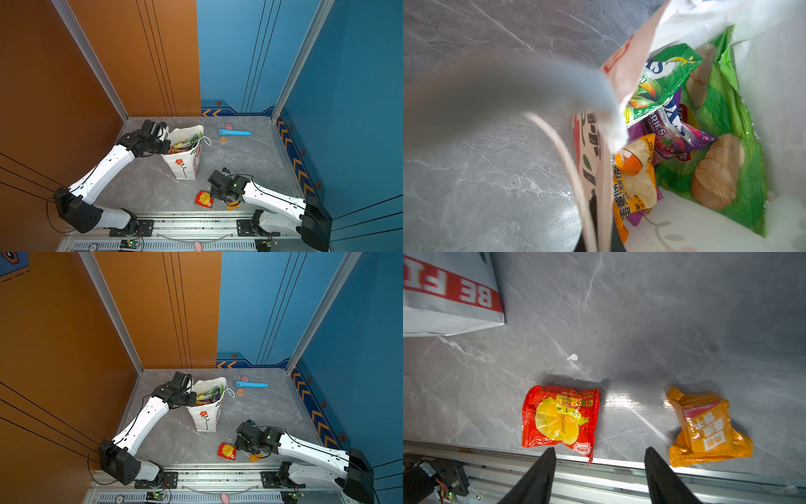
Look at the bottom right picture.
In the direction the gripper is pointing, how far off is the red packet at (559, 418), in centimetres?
The red packet at (559, 418): 5.5 centimetres.
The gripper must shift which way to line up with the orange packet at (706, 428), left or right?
Right, judging by the image.
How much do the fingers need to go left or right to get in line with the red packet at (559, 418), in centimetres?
That's 4.1 centimetres left.
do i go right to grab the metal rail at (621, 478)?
yes
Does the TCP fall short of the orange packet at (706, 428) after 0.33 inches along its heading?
yes
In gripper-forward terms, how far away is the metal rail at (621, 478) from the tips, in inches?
1.7 inches or so.
